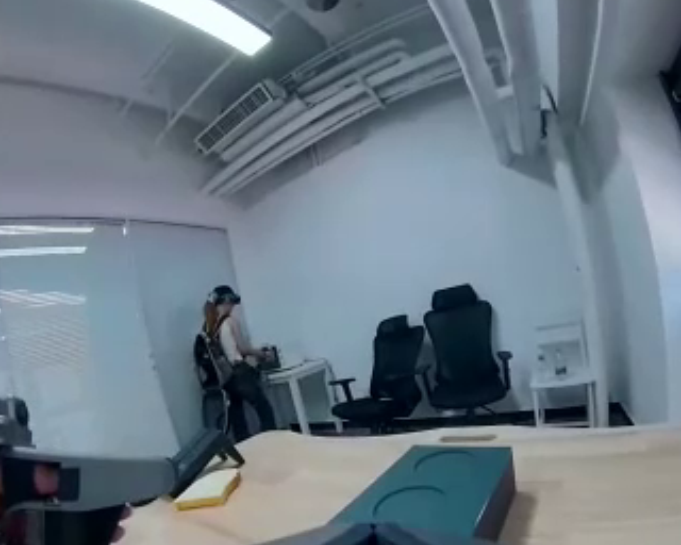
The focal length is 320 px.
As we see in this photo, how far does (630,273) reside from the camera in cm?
132.3

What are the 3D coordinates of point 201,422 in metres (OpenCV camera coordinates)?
(-1.362, 1.341, 2.719)

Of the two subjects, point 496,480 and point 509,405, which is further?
point 509,405

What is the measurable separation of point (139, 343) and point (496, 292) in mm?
2980

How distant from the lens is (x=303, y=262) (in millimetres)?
3288

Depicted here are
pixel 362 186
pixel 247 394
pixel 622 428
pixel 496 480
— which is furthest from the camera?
pixel 362 186

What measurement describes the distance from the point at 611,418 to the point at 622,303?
863 mm

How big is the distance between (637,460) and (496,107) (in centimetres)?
186.8

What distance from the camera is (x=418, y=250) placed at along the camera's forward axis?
2670 millimetres

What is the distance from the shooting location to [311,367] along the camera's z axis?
9.205 ft

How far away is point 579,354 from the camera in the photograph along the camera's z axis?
187.7 cm

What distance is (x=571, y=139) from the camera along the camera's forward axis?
1.98 meters

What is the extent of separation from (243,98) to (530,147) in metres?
2.19

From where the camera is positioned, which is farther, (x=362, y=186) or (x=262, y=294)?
(x=262, y=294)

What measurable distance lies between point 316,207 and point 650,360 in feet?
9.53

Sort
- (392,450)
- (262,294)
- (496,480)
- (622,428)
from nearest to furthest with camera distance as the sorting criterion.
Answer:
1. (496,480)
2. (622,428)
3. (392,450)
4. (262,294)

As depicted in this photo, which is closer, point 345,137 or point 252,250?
point 345,137

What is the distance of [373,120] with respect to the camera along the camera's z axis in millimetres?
2981

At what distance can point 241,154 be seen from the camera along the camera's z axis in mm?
3136

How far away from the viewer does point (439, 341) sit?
231.9 centimetres

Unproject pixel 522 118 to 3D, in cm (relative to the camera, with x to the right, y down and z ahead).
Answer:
(100.7, -95.2, 171.8)

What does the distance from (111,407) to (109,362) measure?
1.185 feet

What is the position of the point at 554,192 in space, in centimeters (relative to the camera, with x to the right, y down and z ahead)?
(153.6, -67.1, 214.8)
